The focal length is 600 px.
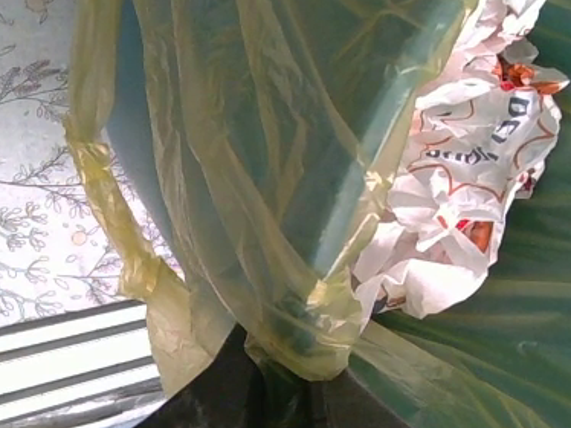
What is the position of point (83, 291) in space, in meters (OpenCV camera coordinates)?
(-0.130, 0.050, 0.379)

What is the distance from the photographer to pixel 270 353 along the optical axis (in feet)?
0.35

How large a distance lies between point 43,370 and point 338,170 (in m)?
0.34

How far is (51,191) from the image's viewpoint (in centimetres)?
35.3

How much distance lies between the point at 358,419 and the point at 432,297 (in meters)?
0.14

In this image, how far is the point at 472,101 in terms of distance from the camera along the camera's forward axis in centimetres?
22.7

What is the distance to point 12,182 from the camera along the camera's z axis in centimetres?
34.1

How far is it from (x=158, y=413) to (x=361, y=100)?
5.9 centimetres

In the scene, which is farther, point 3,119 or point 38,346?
point 38,346

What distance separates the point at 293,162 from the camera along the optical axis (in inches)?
4.17

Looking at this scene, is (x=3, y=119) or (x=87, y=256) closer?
(x=3, y=119)

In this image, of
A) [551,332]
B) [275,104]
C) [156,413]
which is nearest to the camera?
[156,413]

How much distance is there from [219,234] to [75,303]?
0.945ft

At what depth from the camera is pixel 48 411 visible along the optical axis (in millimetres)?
387

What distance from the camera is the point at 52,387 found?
1.262 feet

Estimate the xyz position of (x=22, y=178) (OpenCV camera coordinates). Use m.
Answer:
(-0.150, -0.020, 0.343)

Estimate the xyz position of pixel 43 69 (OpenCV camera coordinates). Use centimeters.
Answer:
(-13.3, -7.8, 33.4)

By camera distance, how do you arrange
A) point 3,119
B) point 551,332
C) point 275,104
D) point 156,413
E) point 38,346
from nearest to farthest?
1. point 156,413
2. point 275,104
3. point 551,332
4. point 3,119
5. point 38,346

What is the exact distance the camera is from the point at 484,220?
0.22 metres

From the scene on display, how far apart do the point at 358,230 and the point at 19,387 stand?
0.35 m

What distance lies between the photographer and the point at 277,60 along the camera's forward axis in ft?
0.36

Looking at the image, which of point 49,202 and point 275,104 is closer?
point 275,104

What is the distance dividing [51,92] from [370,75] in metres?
0.29
